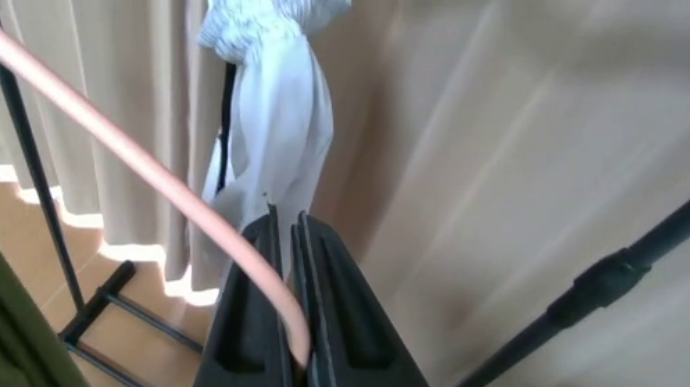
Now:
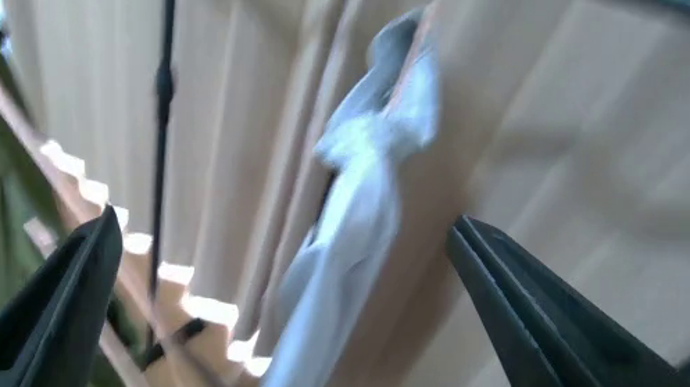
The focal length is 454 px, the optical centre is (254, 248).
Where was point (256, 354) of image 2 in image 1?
[194, 288]
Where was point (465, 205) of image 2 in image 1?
[386, 74]
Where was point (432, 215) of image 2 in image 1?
[351, 94]
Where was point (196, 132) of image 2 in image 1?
[52, 50]
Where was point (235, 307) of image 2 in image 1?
[159, 247]
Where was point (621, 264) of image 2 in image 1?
[560, 106]
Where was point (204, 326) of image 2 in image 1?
[136, 267]
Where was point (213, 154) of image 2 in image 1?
[81, 74]
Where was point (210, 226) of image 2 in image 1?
[106, 161]
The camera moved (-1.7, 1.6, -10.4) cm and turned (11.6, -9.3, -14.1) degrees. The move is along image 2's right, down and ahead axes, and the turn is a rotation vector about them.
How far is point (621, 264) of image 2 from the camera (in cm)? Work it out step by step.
Match in image 1: (560, 106)
Lens distortion: small
Without the rotation = (560, 106) rotated by (-11.6, 9.3, 14.1) degrees = (688, 285)
Disparity in x = 688 - 621 = 67 px
Pixels from centre = 688 - 254 = 434 px
Depth = (focal length · move right - pixels from centre · move ahead) / disparity = (454 · (-1.7) - 434 · (-10.4)) / 67 = (-771.8 - (-4513.6)) / 67 = 3741.8 / 67 = 55.8 cm
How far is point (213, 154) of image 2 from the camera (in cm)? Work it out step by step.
Match in image 1: (81, 74)
Lens distortion: small
Without the rotation = (81, 74) rotated by (-11.6, 9.3, 14.1) degrees = (200, 153)
Disparity in x = 200 - 213 = -13 px
Pixels from centre = 200 - 254 = -54 px
Depth = (focal length · move right - pixels from centre · move ahead) / disparity = (454 · (-1.7) - (-54) · (-10.4)) / (-13) = (-771.8 - 561.6) / (-13) = -1333.4 / (-13) = 102.6 cm
